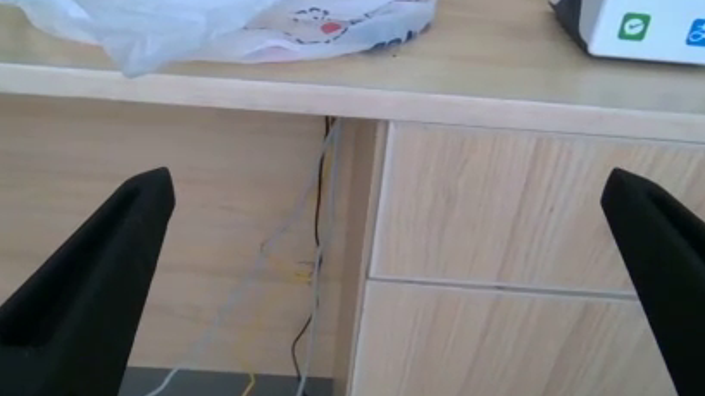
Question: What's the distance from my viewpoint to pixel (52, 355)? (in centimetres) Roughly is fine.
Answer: 8 cm

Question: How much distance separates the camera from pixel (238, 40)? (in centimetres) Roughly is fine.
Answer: 31 cm

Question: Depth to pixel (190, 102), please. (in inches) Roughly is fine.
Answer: 13 in

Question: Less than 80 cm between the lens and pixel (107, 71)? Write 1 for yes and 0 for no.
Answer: 1

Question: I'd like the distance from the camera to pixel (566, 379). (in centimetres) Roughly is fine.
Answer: 48 cm

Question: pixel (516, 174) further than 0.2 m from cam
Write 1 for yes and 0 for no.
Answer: 1

